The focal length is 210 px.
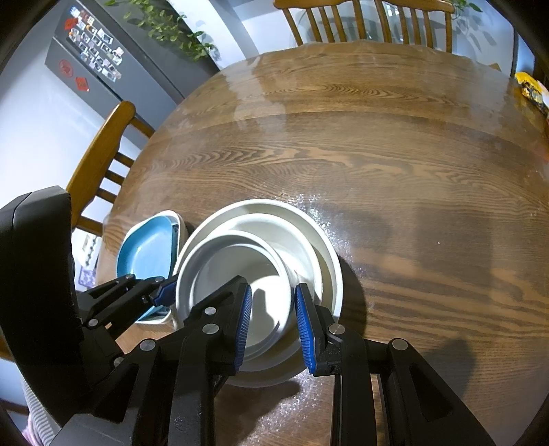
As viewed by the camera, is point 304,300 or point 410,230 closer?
point 304,300

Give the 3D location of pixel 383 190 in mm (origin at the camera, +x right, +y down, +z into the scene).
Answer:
(110, -45, 187)

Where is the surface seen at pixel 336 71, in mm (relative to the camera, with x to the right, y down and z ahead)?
(116, -298, 289)

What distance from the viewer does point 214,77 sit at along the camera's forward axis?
19.01 inches

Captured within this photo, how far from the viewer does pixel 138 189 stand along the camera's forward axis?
0.378 m

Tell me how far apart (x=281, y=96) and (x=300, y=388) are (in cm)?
40.2

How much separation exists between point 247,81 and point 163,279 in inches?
17.66

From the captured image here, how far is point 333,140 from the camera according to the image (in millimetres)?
232

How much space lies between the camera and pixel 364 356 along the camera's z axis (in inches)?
2.30

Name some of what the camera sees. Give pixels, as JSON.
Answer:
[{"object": "grey fridge", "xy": [102, 69]}]

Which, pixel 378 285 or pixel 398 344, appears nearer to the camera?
pixel 398 344

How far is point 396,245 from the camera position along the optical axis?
0.165 m

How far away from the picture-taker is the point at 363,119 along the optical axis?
0.747 ft

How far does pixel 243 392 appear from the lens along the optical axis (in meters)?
0.164

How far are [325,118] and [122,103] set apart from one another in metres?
0.620

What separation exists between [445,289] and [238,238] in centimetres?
17.7

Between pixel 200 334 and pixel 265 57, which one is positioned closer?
pixel 200 334

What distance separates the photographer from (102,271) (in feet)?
1.110
